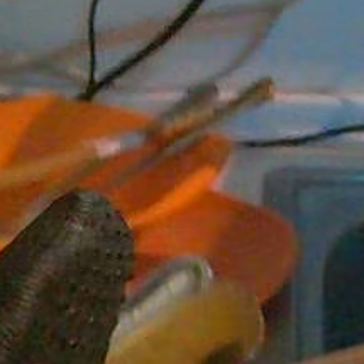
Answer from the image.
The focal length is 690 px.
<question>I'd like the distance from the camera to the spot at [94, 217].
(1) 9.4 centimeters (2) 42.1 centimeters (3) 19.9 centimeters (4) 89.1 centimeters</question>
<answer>(1) 9.4 centimeters</answer>
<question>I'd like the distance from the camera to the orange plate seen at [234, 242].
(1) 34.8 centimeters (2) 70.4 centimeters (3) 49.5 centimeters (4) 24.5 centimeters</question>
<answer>(1) 34.8 centimeters</answer>
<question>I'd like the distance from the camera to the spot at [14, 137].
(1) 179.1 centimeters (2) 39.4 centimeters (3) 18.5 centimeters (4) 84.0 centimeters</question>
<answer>(2) 39.4 centimeters</answer>
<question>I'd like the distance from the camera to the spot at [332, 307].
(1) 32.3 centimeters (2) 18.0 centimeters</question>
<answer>(1) 32.3 centimeters</answer>
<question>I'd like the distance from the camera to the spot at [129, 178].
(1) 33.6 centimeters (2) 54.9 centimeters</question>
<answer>(1) 33.6 centimeters</answer>
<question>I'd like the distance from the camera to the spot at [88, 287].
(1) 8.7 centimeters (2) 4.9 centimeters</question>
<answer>(1) 8.7 centimeters</answer>
